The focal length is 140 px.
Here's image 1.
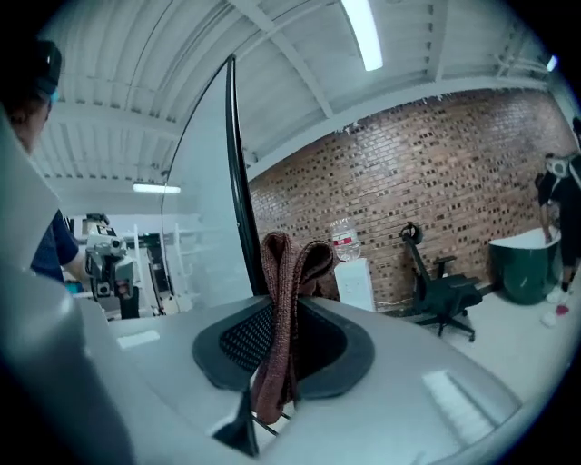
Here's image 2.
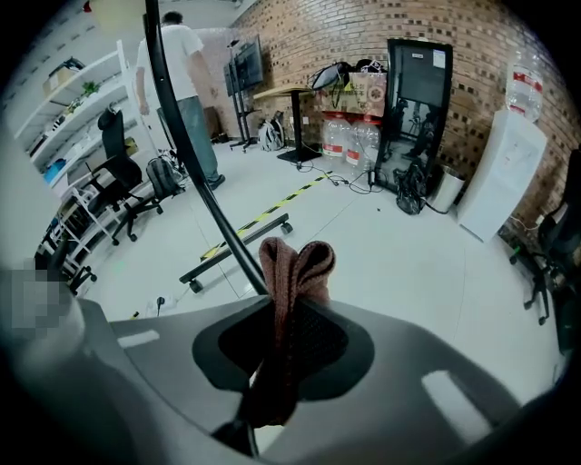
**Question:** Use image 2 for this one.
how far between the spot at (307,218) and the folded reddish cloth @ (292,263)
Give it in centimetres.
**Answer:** That's roughly 68 centimeters.

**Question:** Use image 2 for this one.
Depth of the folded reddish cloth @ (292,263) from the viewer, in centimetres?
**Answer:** The folded reddish cloth @ (292,263) sits about 10 centimeters away.

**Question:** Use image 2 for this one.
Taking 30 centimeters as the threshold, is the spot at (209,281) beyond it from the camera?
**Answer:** yes

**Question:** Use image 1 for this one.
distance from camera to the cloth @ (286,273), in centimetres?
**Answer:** 10 centimeters or so.

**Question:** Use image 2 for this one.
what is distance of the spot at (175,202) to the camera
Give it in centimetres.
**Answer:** 110 centimeters.

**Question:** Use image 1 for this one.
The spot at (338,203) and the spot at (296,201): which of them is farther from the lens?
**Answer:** The spot at (296,201) is the more distant one.

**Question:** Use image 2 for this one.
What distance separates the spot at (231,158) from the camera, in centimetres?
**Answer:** Estimated at 178 centimeters.

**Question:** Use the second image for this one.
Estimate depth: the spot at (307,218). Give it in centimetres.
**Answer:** It's 76 centimeters away.

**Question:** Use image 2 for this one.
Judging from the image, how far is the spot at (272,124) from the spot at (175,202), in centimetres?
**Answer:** approx 157 centimeters

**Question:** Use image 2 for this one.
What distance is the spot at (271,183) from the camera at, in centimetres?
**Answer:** The spot at (271,183) sits about 108 centimeters away.

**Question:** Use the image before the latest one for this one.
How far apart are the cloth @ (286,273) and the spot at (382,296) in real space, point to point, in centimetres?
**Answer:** roughly 169 centimeters

